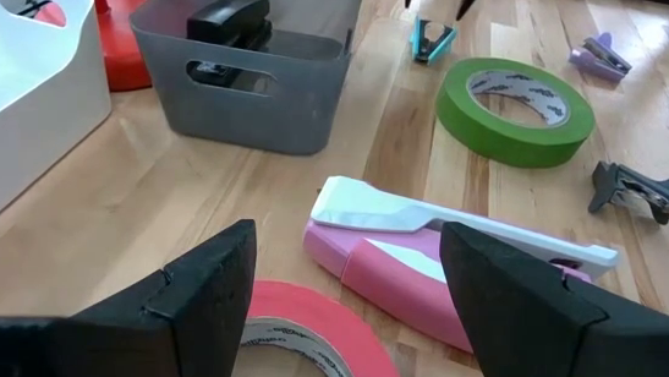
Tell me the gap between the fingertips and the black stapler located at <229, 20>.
0.259 metres.
